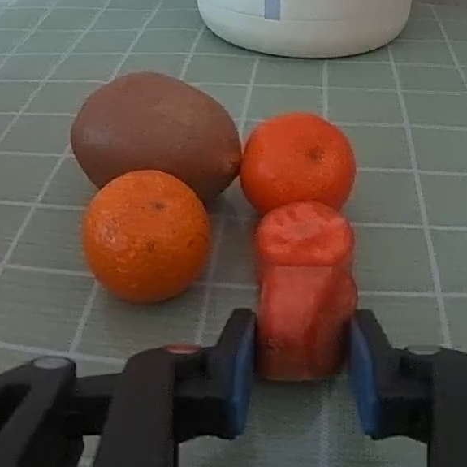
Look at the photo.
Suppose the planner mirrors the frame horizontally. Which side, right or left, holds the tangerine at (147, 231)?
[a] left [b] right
b
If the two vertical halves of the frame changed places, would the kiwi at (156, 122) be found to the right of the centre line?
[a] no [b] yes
b
